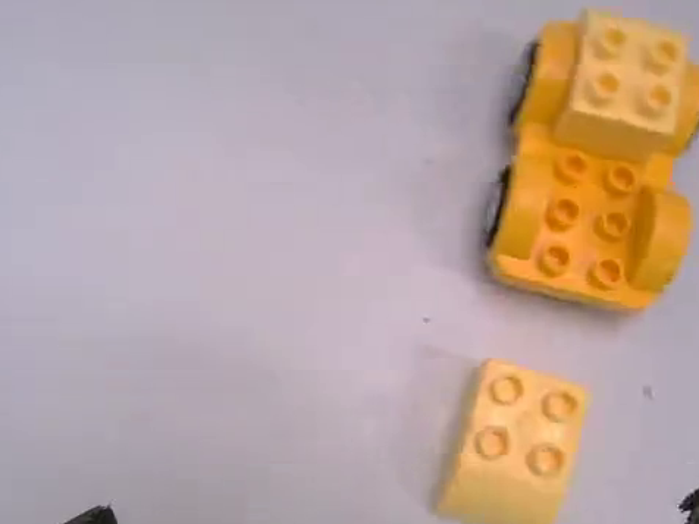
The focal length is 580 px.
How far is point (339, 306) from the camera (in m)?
0.190
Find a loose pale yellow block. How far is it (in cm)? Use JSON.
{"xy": [514, 448], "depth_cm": 16.4}
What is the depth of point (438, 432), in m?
0.184
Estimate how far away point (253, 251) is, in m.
0.192
